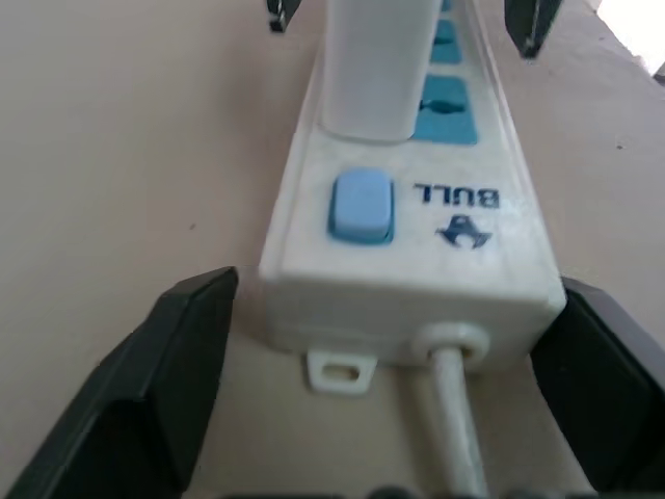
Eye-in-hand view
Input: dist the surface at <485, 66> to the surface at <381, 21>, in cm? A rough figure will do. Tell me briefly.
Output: I'd say 6cm.
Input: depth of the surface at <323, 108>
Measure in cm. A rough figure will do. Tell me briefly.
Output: Approximately 10cm.
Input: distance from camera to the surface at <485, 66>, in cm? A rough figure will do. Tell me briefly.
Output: 13cm from the camera.
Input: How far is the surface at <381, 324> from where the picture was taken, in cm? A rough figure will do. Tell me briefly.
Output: The depth is 8cm.
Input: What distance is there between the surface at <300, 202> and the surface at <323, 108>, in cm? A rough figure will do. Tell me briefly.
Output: Straight line: 3cm.
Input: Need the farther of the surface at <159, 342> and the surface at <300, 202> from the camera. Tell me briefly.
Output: The farther one is the surface at <300, 202>.
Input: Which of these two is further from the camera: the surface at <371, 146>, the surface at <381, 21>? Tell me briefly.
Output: The surface at <371, 146> is the farther one.
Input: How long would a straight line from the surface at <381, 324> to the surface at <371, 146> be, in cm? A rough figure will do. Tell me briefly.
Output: Close to 4cm.
